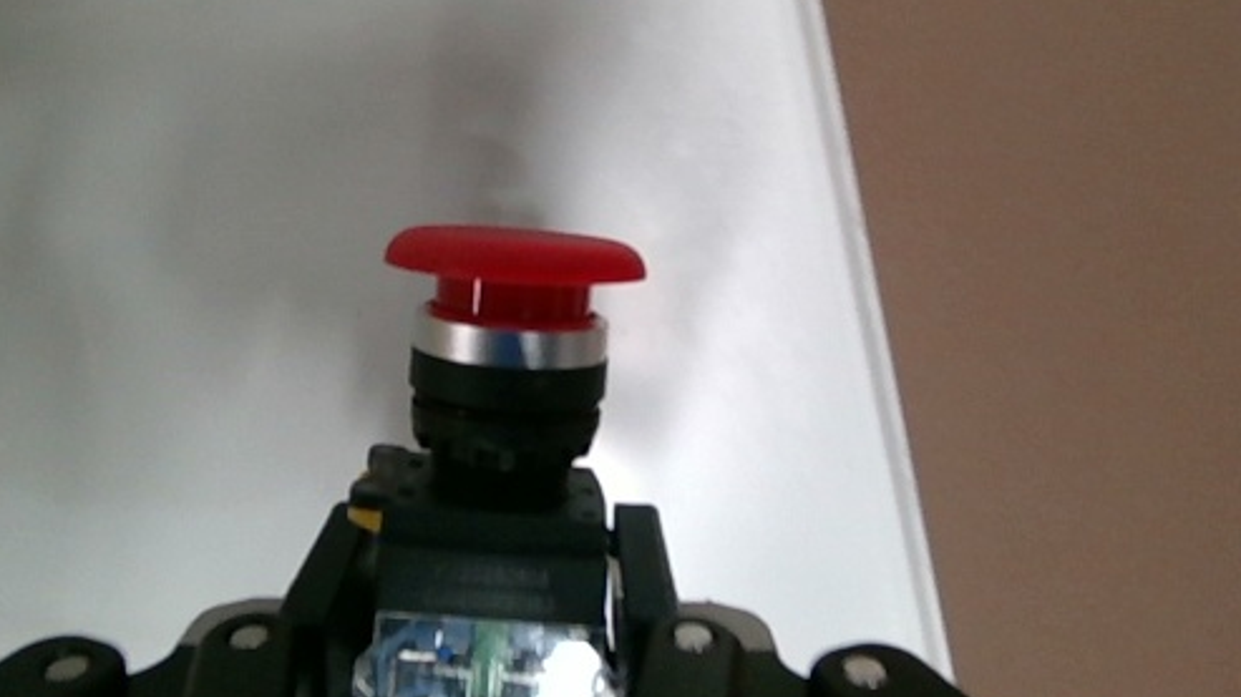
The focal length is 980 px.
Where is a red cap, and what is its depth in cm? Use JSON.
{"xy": [522, 280], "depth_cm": 13.9}
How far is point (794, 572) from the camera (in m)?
0.223
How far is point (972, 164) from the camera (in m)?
0.355
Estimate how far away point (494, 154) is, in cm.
22.4
